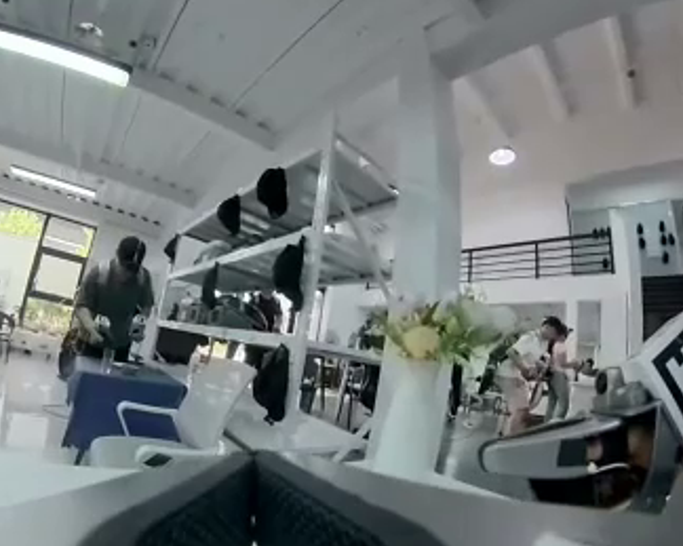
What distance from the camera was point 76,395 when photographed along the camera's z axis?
1.163 metres

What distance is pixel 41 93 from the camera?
2083 mm

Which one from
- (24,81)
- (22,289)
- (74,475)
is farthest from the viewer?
(22,289)

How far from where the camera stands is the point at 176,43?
190.6cm

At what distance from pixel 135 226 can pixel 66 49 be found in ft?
11.274

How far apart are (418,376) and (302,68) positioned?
2.453 metres

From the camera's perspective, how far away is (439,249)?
4.725 ft

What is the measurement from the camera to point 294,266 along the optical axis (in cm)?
121.9

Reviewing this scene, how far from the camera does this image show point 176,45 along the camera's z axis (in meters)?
1.919

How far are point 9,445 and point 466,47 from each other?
3.922 meters

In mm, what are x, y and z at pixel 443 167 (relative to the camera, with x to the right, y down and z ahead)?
(515, -518, 1584)

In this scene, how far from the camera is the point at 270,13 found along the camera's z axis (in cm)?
176.7

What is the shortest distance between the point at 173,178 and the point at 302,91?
247.5cm

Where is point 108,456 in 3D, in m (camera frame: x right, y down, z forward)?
(-0.875, 0.726, 0.901)

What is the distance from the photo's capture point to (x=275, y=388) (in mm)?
1063

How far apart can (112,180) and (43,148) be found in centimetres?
101.8

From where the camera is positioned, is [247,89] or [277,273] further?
[247,89]

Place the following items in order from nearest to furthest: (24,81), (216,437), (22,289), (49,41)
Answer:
1. (216,437)
2. (49,41)
3. (24,81)
4. (22,289)

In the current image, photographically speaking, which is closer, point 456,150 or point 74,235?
point 456,150

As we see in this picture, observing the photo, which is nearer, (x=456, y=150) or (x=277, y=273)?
(x=277, y=273)

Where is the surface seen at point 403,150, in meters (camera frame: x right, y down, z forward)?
(0.343, -0.646, 1.692)

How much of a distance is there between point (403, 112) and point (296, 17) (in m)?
0.974

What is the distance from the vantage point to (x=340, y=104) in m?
2.352
